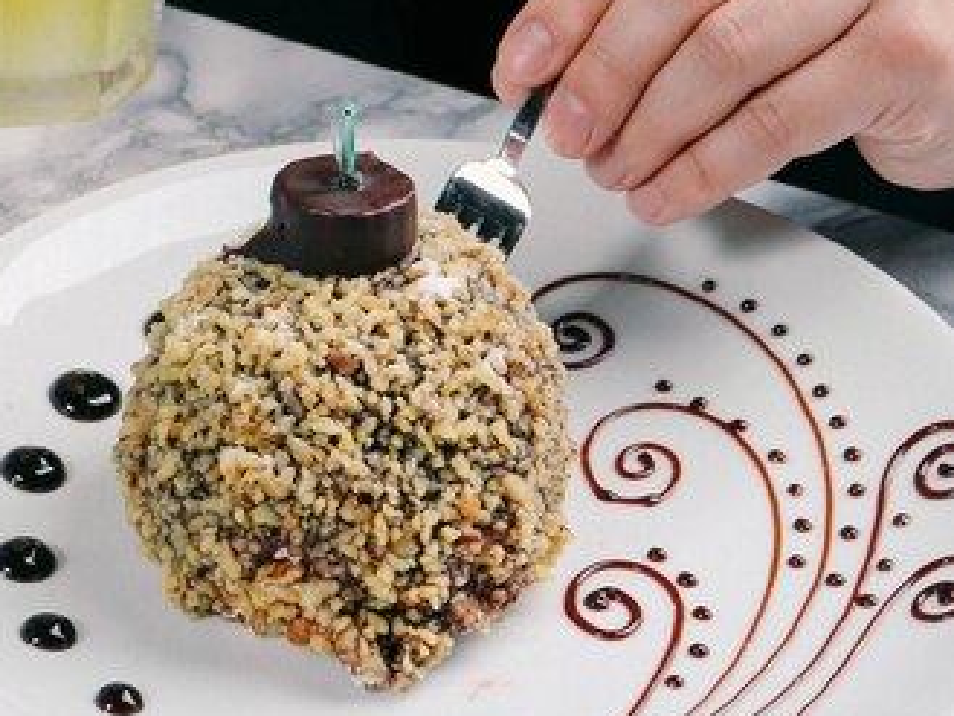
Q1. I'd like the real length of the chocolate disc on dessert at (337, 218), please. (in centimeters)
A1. About 3.6 cm.

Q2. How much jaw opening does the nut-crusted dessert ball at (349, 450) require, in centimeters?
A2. About 8.9 cm.

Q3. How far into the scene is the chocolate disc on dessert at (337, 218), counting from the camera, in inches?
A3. About 28.4 in.

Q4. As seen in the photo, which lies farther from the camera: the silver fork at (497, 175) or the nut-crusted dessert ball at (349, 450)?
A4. The silver fork.

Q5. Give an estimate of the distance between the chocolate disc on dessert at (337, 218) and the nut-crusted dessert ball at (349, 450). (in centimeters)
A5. About 4.7 cm.

